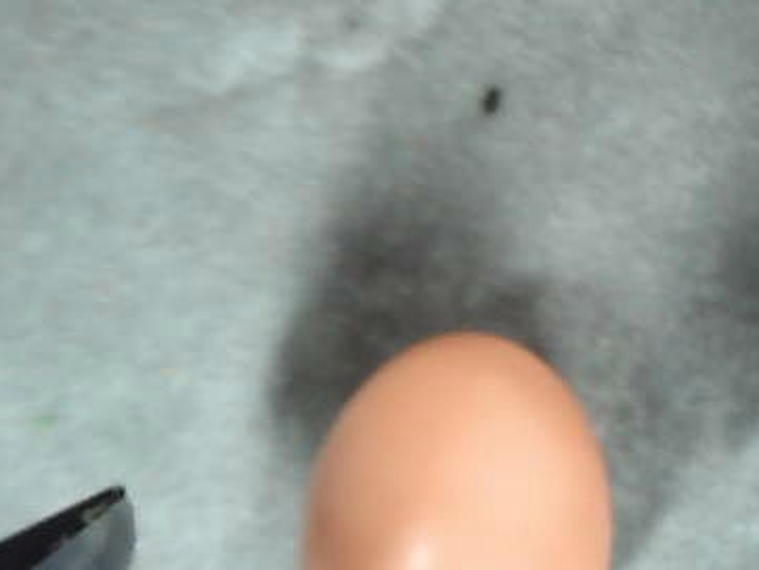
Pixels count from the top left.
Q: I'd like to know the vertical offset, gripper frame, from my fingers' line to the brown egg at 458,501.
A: Up by 11 mm.
